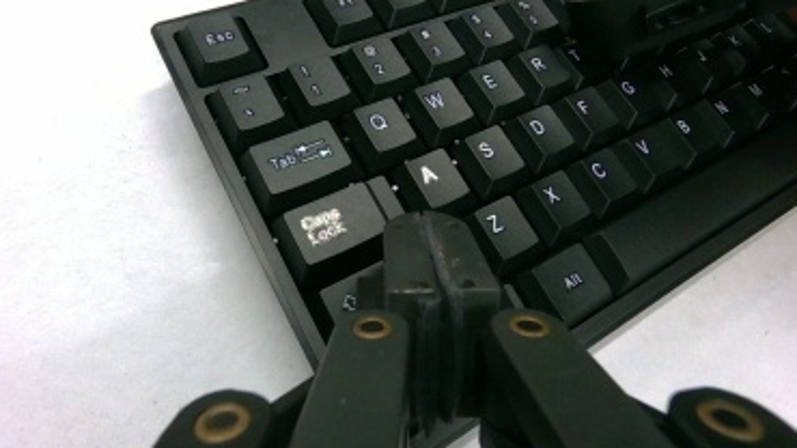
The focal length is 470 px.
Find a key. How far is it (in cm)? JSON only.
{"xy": [298, 166], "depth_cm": 11.4}
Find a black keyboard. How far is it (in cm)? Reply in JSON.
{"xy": [395, 89], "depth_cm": 13.1}
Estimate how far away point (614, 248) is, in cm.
12.3
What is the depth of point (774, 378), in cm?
13.7
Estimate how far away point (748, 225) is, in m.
0.140
